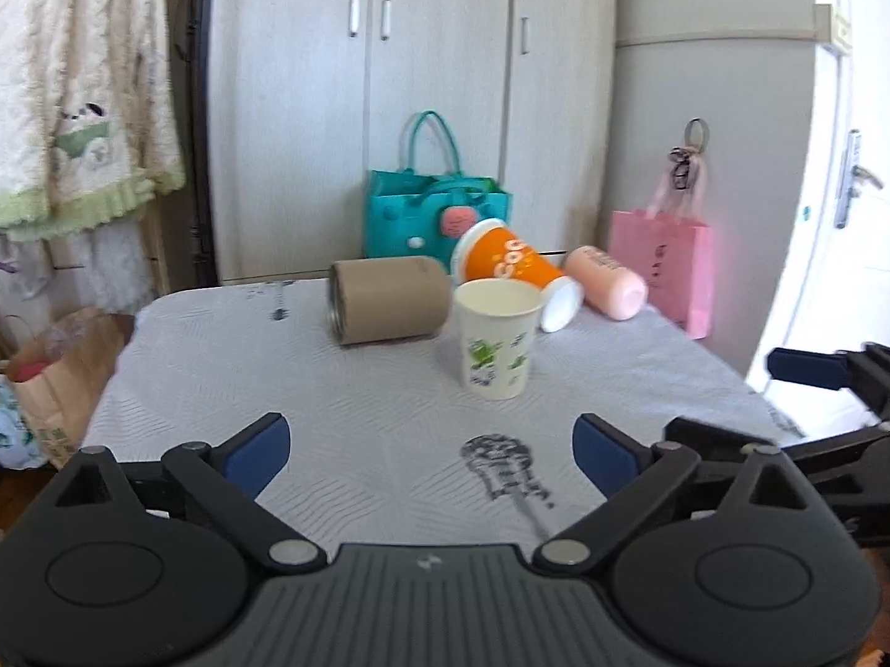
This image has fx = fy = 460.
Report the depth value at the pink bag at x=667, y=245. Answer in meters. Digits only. 0.969
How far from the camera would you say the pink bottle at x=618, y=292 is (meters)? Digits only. 0.492
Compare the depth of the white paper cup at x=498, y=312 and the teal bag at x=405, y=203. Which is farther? teal bag
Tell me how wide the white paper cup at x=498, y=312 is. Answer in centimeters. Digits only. 5.5
